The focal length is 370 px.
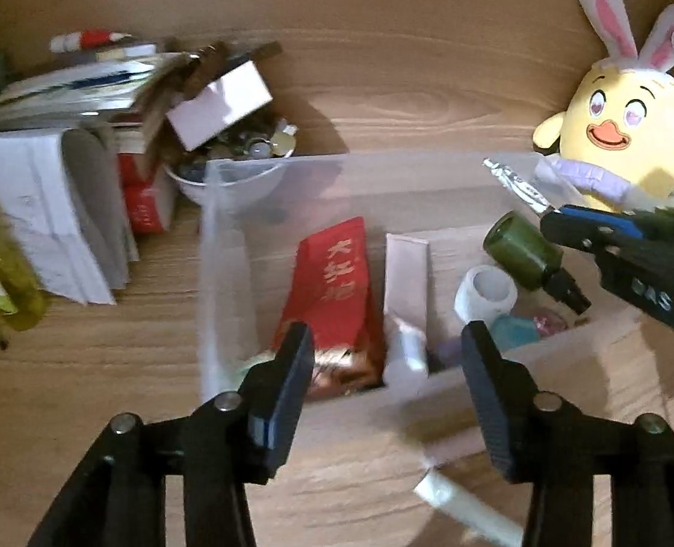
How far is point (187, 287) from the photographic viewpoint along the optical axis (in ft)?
0.824

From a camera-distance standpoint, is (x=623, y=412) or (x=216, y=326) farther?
(x=623, y=412)

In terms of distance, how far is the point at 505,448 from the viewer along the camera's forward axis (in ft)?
0.223

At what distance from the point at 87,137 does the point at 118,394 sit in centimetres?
15.3

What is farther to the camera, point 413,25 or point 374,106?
point 374,106

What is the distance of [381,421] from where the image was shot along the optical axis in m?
0.174

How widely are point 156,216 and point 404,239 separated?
194 millimetres

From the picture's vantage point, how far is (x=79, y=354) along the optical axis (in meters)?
0.205

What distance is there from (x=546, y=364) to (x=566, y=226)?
82mm

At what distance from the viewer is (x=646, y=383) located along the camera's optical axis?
7.99 inches

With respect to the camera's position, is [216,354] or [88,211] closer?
[216,354]

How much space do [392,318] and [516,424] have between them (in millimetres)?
125

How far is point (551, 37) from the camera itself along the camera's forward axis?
0.277 metres

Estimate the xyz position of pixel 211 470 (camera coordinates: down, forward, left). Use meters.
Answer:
(0.038, 0.062, 0.025)

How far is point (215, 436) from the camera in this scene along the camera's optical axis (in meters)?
0.071

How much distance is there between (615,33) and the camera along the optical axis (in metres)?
0.233

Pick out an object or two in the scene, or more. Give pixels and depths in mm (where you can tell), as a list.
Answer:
- clear plastic box (212, 234)
- red tea pouch (329, 270): 234 mm
- white tape roll (485, 294): 232 mm
- dark green bottle (522, 249): 244 mm
- white tube (407, 282): 232 mm

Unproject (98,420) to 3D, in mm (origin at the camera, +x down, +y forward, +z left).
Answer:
(92, 180, 149)
